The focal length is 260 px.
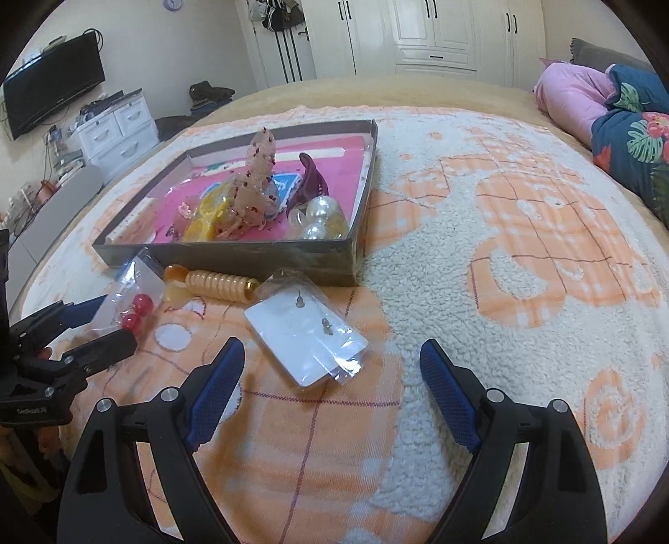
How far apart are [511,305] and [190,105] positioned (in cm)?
271.6

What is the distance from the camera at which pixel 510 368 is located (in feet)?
0.324

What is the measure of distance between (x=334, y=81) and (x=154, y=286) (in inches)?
51.39

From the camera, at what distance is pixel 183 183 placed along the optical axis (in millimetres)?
333

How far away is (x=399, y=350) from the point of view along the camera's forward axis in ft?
0.399

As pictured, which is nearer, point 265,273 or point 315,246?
point 315,246

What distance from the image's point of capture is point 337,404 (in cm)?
10.8

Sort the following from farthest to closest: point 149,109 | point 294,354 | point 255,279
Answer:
1. point 149,109
2. point 255,279
3. point 294,354

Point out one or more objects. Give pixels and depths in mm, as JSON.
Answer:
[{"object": "stud-earring card", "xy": [305, 335], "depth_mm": 125}]

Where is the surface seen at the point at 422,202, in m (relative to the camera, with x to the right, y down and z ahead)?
(0.076, -0.061, 0.201)

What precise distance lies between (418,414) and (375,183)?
0.203 m

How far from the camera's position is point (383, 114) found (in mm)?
402

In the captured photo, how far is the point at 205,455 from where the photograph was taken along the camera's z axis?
92 millimetres

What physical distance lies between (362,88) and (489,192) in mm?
795

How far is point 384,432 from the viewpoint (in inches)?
3.74

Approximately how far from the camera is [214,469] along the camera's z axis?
3.42 inches

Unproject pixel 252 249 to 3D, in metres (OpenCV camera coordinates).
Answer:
(-0.047, -0.015, 0.148)

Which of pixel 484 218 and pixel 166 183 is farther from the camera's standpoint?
pixel 166 183
